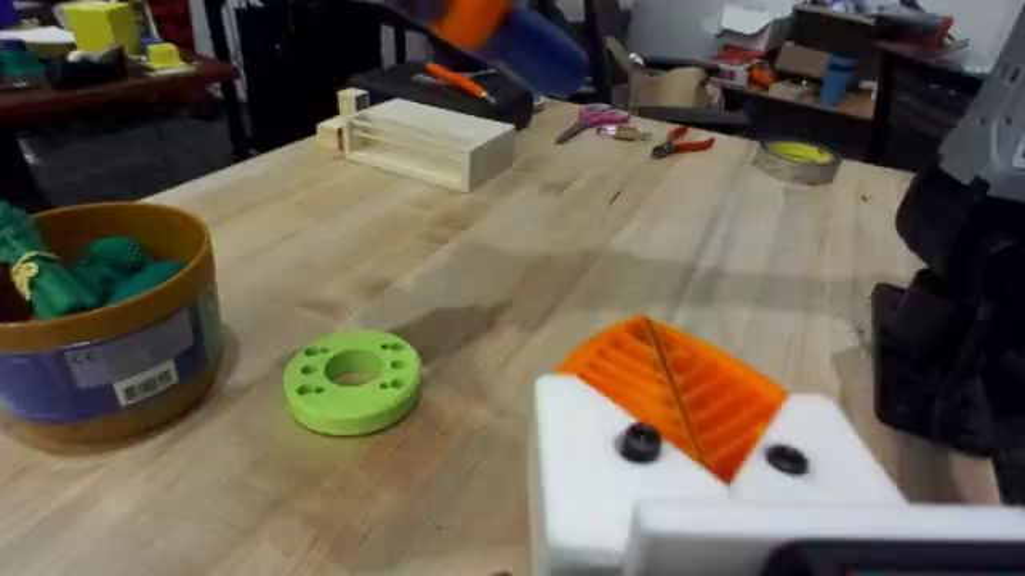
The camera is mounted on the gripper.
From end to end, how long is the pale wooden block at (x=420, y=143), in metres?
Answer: 0.210 metres
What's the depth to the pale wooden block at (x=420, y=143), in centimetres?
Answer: 69.3 centimetres
